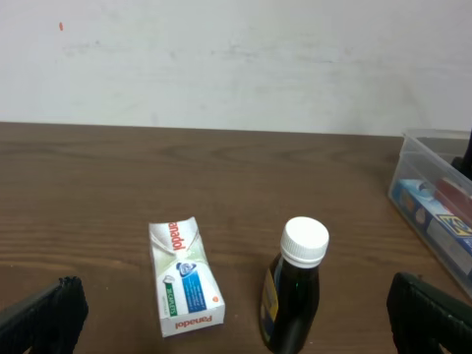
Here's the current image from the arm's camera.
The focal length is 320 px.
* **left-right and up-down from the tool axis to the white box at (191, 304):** 29mm left, 125mm down.
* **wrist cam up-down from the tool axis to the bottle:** 103mm down.
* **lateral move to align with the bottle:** 42mm right.
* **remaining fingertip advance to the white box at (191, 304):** 108mm.
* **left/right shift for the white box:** 29mm left.
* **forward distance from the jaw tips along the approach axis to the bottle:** 89mm.
